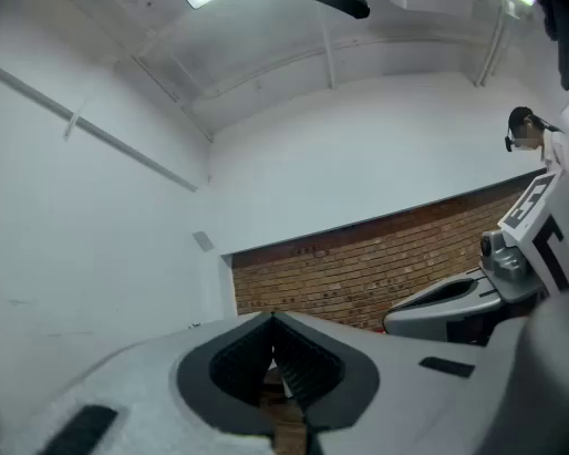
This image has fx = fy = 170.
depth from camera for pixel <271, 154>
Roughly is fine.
~67 in
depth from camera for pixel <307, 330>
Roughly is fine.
~3 in
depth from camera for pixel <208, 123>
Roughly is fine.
~77 in
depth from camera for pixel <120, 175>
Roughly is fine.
~33 in
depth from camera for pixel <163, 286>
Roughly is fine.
~40 in
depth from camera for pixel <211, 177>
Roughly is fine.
~73 in
